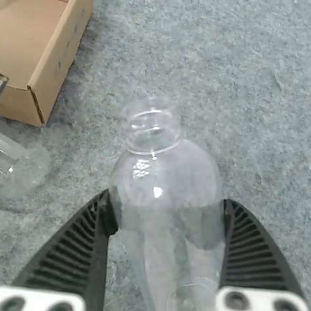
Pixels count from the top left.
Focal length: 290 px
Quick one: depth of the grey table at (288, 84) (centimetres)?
33.5 cm
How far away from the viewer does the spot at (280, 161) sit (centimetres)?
28.5 cm
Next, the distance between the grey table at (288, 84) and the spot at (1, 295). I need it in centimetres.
34.4 cm
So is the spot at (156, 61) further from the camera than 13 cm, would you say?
Yes
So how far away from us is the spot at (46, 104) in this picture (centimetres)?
25.2 cm
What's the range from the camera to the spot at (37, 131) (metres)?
0.257 m
